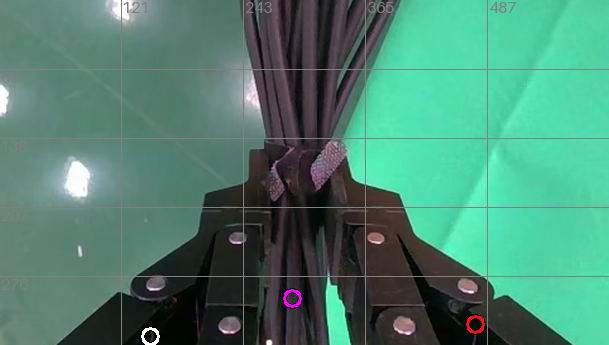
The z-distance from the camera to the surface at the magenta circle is 6.1 inches.
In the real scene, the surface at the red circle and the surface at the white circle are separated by 2.3 inches, point to point.
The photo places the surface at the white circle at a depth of 3.8 inches.
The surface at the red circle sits 4.0 inches from the camera.
